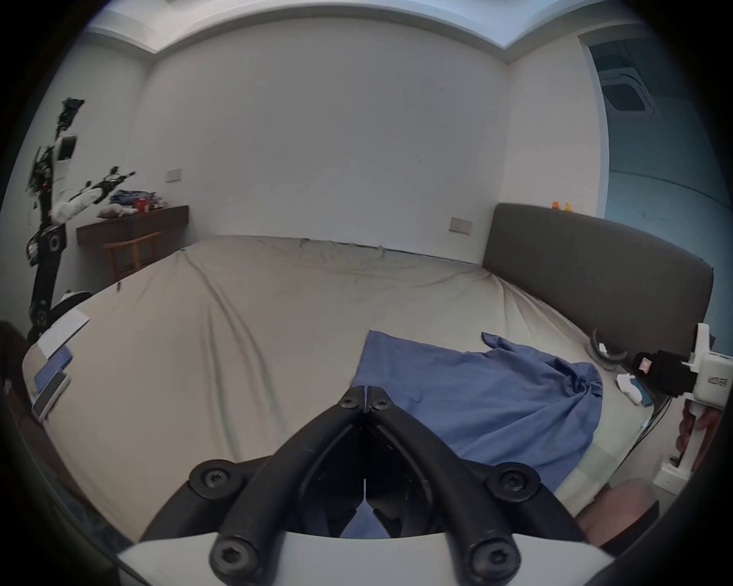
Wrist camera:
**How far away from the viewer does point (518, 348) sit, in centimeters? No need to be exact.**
47 cm

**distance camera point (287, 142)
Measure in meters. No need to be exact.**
1.10 m

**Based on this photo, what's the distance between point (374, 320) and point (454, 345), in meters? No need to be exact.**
0.21 m

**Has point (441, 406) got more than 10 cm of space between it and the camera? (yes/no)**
Yes

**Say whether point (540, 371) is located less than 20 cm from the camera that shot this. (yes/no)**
No

